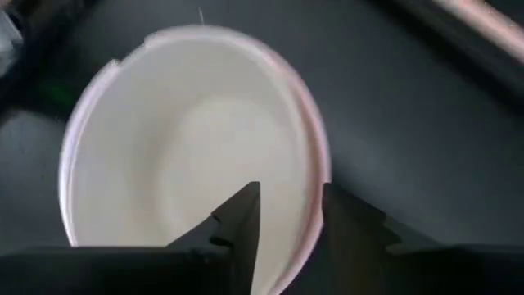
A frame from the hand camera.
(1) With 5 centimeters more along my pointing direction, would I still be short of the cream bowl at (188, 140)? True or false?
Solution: True
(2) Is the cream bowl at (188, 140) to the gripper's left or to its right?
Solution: From what I can see, left.
